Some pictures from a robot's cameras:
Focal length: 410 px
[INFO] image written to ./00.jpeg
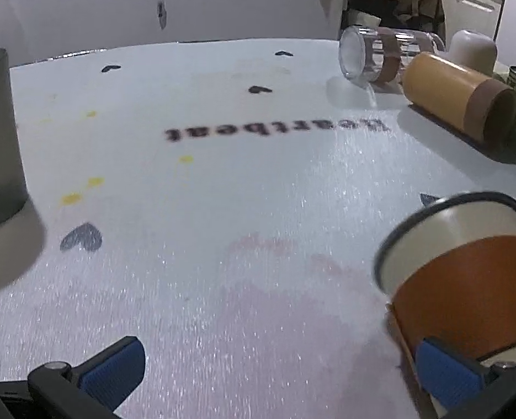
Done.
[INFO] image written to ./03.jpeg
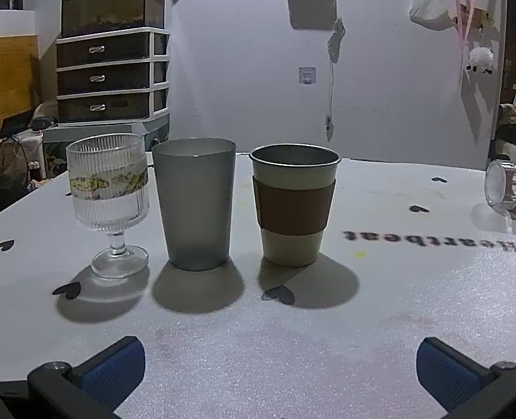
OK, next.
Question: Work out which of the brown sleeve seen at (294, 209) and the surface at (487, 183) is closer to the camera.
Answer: The nearer to the camera, of the brown sleeve seen at (294, 209) and the surface at (487, 183), is the brown sleeve seen at (294, 209).

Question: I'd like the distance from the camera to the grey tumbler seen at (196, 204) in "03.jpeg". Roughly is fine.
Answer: The grey tumbler seen at (196, 204) in "03.jpeg" sits 36cm from the camera.

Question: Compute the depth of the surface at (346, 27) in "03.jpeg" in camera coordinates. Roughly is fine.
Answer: From the lens, the surface at (346, 27) in "03.jpeg" is about 122cm away.

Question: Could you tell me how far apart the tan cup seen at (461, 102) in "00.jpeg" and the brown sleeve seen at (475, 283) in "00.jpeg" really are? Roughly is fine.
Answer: The tan cup seen at (461, 102) in "00.jpeg" and the brown sleeve seen at (475, 283) in "00.jpeg" sit about 30cm from each other.

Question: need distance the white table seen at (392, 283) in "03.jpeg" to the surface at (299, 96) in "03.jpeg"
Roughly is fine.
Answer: The distance separating the white table seen at (392, 283) in "03.jpeg" and the surface at (299, 96) in "03.jpeg" is roughly 106cm.

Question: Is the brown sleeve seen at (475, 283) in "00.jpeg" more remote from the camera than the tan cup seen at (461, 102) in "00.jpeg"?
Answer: no

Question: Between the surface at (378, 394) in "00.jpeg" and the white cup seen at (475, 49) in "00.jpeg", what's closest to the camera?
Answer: Between the surface at (378, 394) in "00.jpeg" and the white cup seen at (475, 49) in "00.jpeg", the one more in the foreground is the surface at (378, 394) in "00.jpeg".

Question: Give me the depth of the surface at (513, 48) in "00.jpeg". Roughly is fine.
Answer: Relative to the camera, the surface at (513, 48) in "00.jpeg" sits at a depth of 165cm.

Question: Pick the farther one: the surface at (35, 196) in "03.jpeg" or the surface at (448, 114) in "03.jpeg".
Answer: Between the surface at (448, 114) in "03.jpeg" and the surface at (35, 196) in "03.jpeg", the one that lies farther from the camera is the surface at (448, 114) in "03.jpeg".

